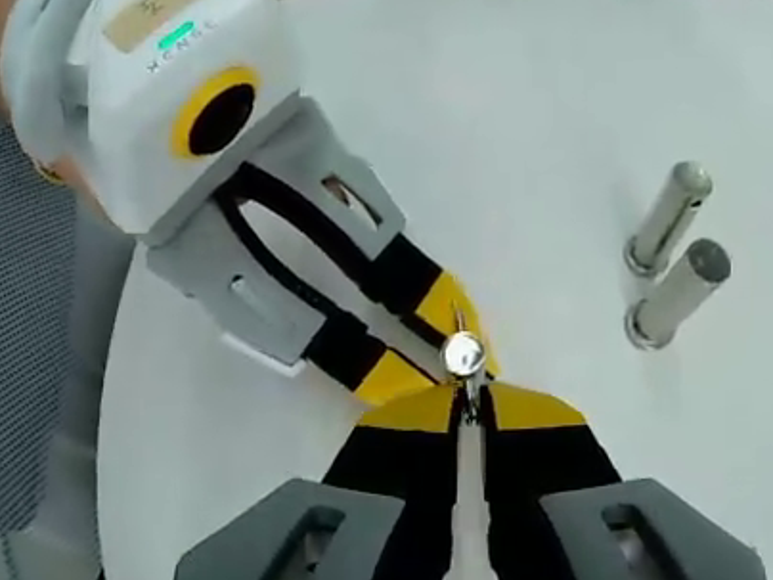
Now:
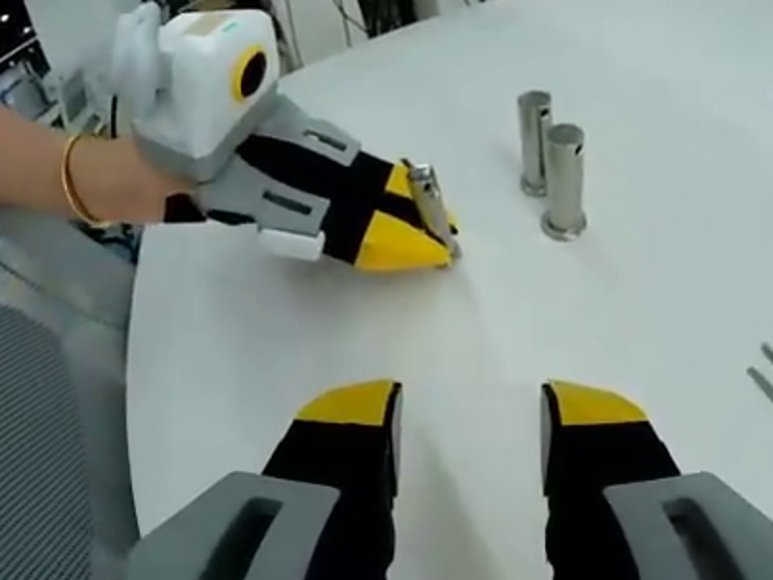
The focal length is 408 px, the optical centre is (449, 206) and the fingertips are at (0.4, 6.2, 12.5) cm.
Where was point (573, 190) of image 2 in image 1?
[683, 317]
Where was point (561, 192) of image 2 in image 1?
[669, 302]
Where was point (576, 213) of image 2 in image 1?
[669, 327]
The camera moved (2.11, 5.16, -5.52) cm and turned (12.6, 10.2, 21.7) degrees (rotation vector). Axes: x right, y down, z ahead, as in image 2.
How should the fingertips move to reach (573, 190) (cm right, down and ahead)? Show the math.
Match in image 1: (683, 317)
Lens distortion: large, but it has little effect on this depth
With the camera's turn undone = (683, 317) rotated by (-12.6, -10.2, -21.7) degrees = (646, 322)
Parallax in y = 322 − 190 = 132 px
Pixels from centre = 322 − 206 = 116 px
Depth = (focal length × move down − pixels from centre × move ahead) ÷ parallax = (408 × 5.16 − 116 × (-5.52)) ÷ 132 = (2105.28 − (-640.32)) ÷ 132 = 2745.6 ÷ 132 = 20.8 cm
Right of the camera ≈ 6.6 cm
Down from the camera ≈ -0.8 cm
Offset = (right, down, depth) − fingertips = (6.6, -0.8, 20.8) − (0.4, 6.2, 12.5) = (6.2, -7.0, 8.3) cm
If I closed now, would that point be between the fingertips? no
